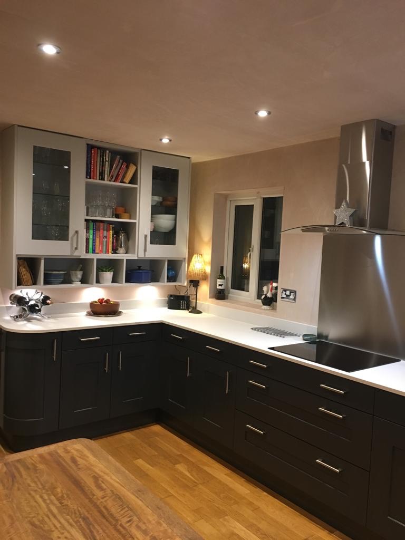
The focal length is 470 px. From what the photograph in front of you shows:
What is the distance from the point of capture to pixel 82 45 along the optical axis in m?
1.93

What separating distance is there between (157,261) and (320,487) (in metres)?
2.57

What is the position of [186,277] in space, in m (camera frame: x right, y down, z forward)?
(-0.16, 0.08, 4.61)

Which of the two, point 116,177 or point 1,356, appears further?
point 116,177

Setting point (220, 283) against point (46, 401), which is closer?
point (46, 401)

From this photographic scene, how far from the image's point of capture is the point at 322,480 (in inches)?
104

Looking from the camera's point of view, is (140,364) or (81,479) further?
(140,364)

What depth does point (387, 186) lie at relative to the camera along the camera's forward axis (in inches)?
116

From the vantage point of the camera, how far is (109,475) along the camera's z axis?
141 centimetres

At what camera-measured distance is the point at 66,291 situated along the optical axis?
404 cm

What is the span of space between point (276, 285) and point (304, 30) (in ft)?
8.10

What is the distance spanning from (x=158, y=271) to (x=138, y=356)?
3.27 ft

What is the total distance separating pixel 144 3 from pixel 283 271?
8.20 feet

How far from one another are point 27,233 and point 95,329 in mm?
888

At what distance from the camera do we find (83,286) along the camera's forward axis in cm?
392

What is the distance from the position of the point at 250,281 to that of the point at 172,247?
31.1 inches

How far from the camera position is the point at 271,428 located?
116 inches

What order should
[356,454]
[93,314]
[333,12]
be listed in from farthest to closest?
1. [93,314]
2. [356,454]
3. [333,12]

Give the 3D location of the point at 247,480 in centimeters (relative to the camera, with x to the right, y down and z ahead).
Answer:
(30, 141, 311)

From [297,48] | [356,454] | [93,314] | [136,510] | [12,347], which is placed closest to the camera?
[136,510]

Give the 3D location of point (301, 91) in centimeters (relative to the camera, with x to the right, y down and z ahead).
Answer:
(50, -90, 234)

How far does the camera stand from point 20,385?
3311 millimetres

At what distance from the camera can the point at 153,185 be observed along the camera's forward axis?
4.21 m
